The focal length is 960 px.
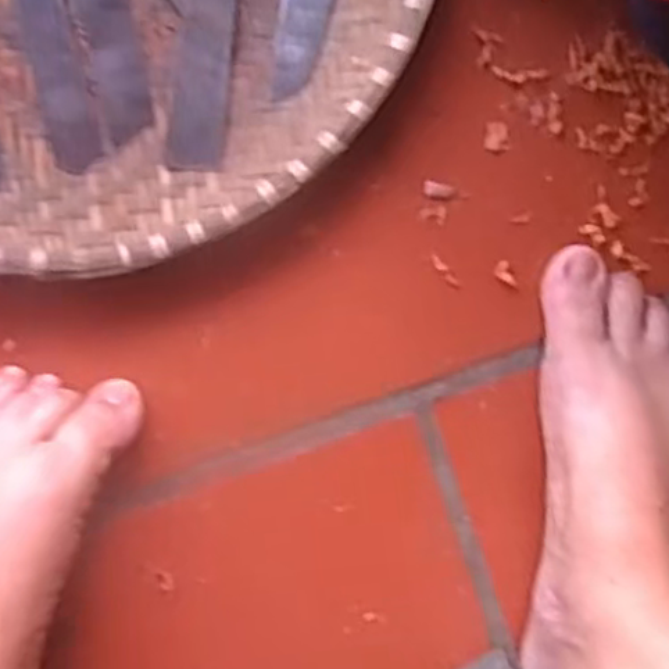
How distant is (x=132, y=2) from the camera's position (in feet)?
1.309

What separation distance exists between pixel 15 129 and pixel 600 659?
1.069ft

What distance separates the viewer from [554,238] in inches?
17.99

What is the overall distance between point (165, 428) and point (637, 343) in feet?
0.708

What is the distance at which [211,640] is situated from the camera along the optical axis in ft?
1.565

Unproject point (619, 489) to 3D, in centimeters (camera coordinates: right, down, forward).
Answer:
(11.7, 6.0, 43.5)

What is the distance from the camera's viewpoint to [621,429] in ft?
1.451

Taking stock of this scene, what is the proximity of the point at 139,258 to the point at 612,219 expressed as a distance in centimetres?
21.9

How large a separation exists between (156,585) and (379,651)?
0.109 meters

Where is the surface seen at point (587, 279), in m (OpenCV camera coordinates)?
(0.114, -0.027, 0.453)

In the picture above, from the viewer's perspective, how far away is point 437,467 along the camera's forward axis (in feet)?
1.575

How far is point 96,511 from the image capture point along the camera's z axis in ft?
1.486

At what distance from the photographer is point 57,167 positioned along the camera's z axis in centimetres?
41.1

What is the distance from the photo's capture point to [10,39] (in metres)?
0.397

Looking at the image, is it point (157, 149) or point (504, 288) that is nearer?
point (157, 149)

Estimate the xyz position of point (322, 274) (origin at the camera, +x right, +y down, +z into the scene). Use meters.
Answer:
(-0.006, -0.029, 0.445)

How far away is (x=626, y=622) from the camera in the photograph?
0.419m

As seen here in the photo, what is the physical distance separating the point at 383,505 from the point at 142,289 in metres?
0.152

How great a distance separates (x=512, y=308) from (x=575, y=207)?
0.055m
